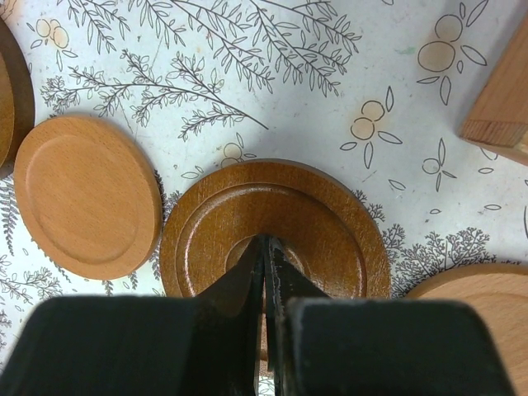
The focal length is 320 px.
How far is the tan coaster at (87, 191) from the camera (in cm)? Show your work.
Actual size ≈ 8.7 cm
Edge pixels: (61, 117), (115, 277)
Size in pixels = √((115 − 61)² + (277 − 117)²) = 169 px
Depth = focal length × actual size / size in pixels = 320 × 8.7 / 169 = 16.5 cm
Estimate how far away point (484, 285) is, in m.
0.131
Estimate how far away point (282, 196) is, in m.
0.138
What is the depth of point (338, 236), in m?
0.137
